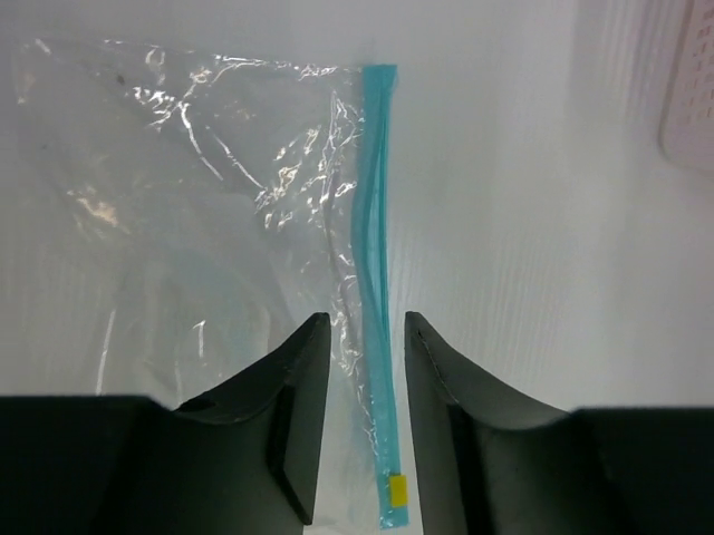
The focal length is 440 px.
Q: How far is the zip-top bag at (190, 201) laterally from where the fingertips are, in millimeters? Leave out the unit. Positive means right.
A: -78
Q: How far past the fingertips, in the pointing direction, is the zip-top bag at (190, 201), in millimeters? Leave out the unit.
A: 65
